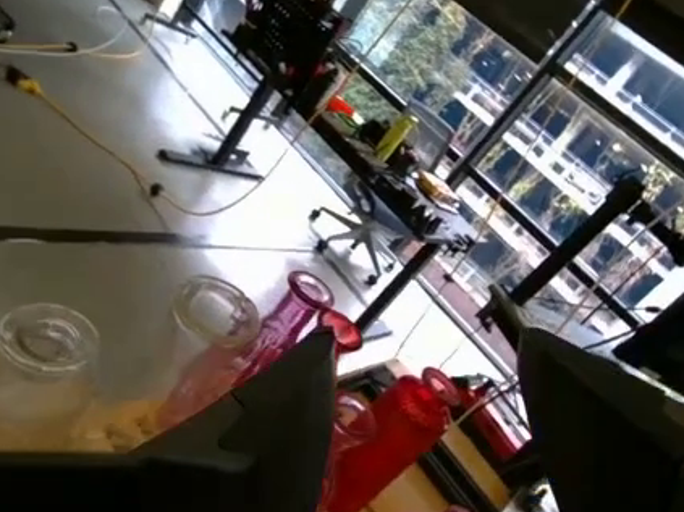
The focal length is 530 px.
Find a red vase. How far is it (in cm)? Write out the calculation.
Pixel: (411, 406)
Endpoints: (337, 481), (450, 382)
Apparent size = √((450 - 337)² + (481 - 382)²) = 150 px
True size ≈ 11.4 cm
Depth = focal length · true size / apparent size = 530 · 11.4 / 150 = 40.3 cm
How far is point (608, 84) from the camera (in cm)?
325.2
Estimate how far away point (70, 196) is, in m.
2.23
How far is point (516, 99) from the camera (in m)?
3.49
